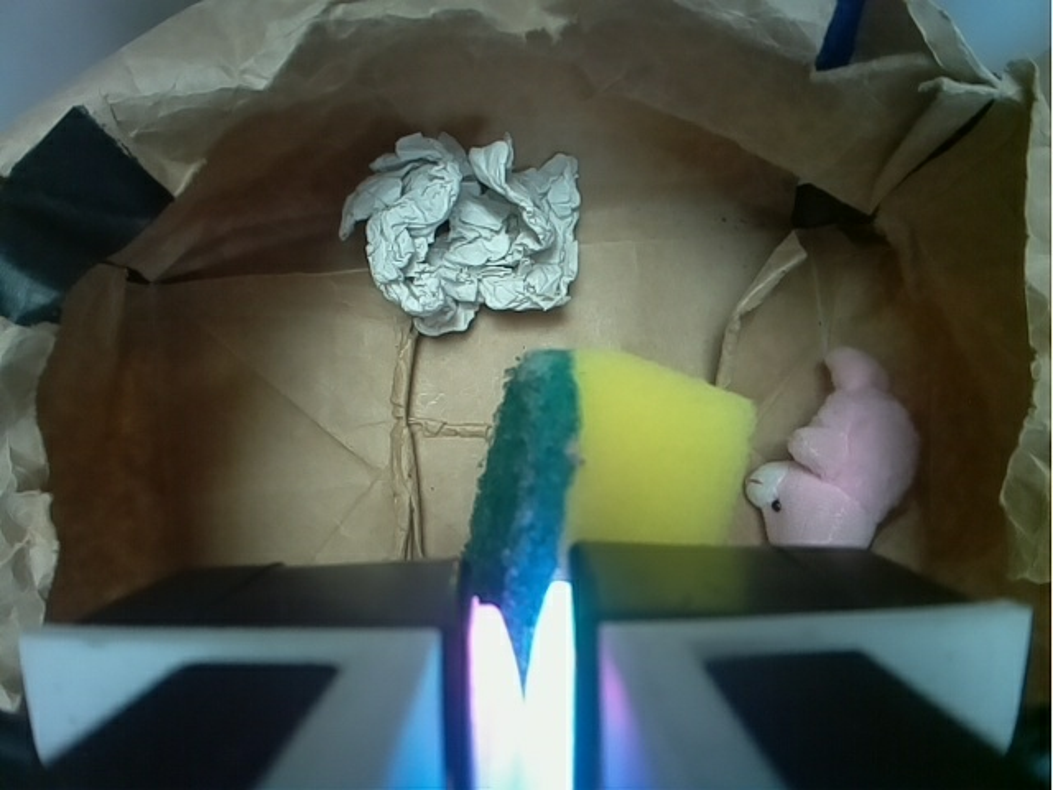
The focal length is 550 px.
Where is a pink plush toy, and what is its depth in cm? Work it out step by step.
Location: (848, 453)
Edges: (795, 433), (900, 501)
Apparent span = √((900 - 795)² + (501 - 433)²) = 125 px
Real span ≈ 4.2 cm
Distance = focal length × real span / apparent span = 550 × 4.2 / 125 = 18.5 cm
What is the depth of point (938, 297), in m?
0.152
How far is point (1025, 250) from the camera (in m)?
0.092
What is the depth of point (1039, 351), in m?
0.094
